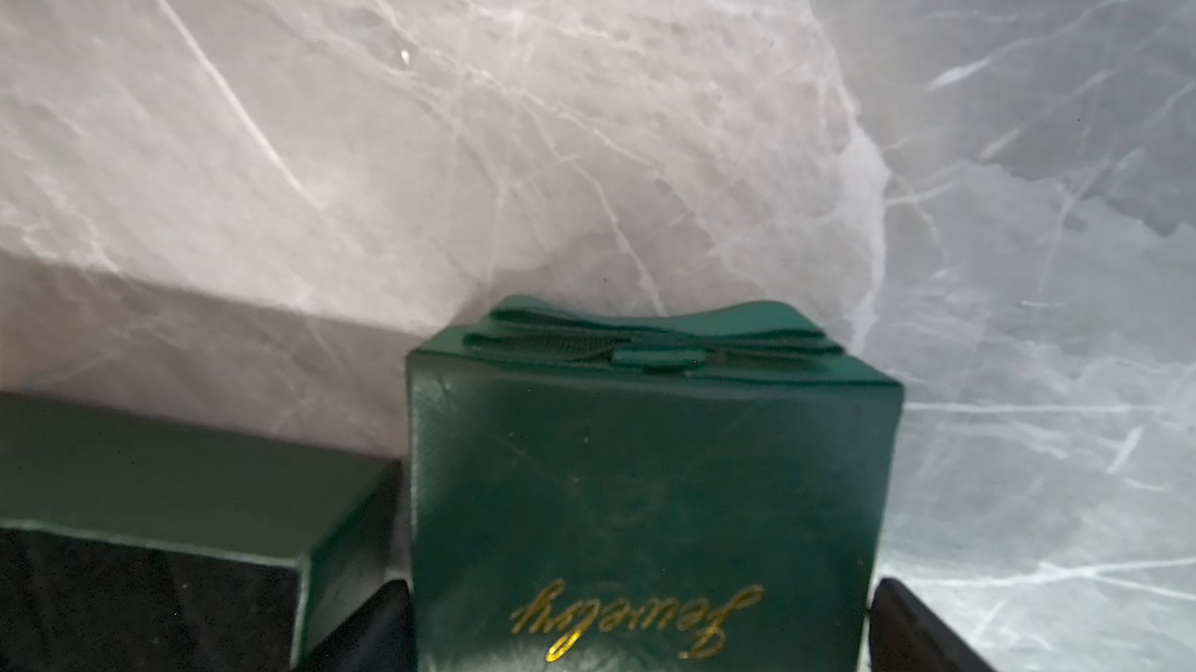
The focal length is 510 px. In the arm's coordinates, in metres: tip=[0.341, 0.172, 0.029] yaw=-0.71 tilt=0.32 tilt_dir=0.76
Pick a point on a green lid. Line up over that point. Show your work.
Green lid: pixel (647, 504)
Where the gripper would land: (645, 607)
Gap right in the image: about 0.000 m
Gap up in the image: about 0.021 m
Image right, in the arm's axes = (cos(yaw), sin(yaw)) = (cos(-0.71), sin(-0.71)) = (0.758, -0.652)
Image up, in the arm's axes = (-sin(yaw), cos(yaw)) = (0.652, 0.758)
Move = gap right * image right + gap up * image up = 0.000 * (0.758, -0.652) + 0.021 * (0.652, 0.758) = (0.014, 0.016) m
Goal = tip + move = (0.341, 0.172) + (0.014, 0.016) = (0.355, 0.188) m
Distance to move = sqrt(0.014^2 + 0.016^2) = 0.021 m
Already lined up (within 0.02 m)? 0.021 >= 0.02, so no
